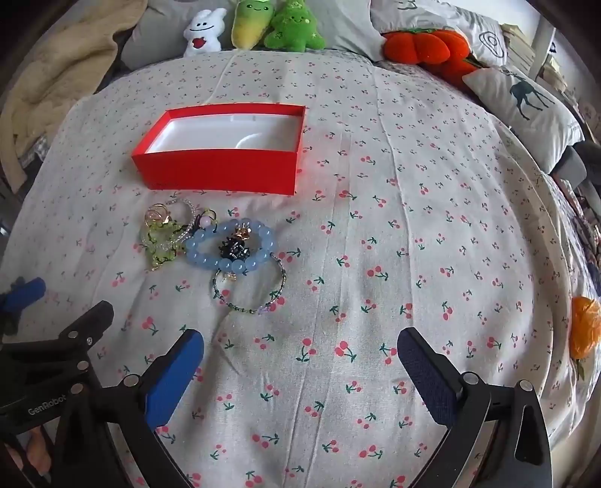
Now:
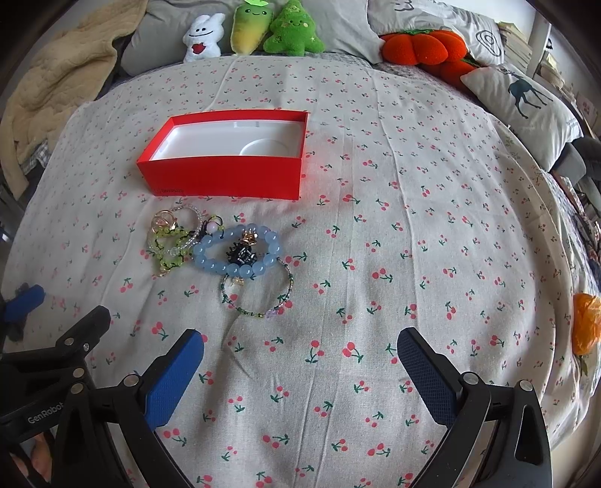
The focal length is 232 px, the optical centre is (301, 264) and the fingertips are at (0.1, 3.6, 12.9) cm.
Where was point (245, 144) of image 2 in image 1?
[241, 138]
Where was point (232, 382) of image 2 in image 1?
[221, 379]
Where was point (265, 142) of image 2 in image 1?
[261, 136]
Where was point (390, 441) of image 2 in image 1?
[382, 443]
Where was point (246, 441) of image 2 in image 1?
[235, 440]
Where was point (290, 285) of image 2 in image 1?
[282, 281]
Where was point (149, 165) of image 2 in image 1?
[144, 158]
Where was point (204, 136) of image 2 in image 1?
[201, 130]
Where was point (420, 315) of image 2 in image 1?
[416, 315]
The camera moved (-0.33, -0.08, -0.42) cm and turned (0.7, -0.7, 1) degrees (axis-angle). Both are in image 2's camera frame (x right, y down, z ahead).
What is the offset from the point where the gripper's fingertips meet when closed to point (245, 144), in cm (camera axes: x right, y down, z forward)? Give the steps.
Match in image 1: (241, 138)
Lens distortion: too large to triangulate
Depth ≈ 22.2 cm
Right of the camera ≈ -6.2 cm
Down from the camera ≈ -13.0 cm
From the fingertips = (right, down, depth) - fingertips = (-6.2, -13.0, 22.2) - (0.1, 3.6, 12.9) = (-6.3, -16.6, 9.3) cm
Between the fingers? no
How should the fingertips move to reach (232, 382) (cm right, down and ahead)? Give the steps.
Match in image 1: (221, 379)
Lens distortion: too large to triangulate
Depth ≈ 14.3 cm
Right of the camera ≈ -4.9 cm
Down from the camera ≈ 8.3 cm
From the fingertips = (right, down, depth) - fingertips = (-4.9, 8.3, 14.3) - (0.1, 3.6, 12.9) = (-5.0, 4.7, 1.4) cm
Between the fingers? no
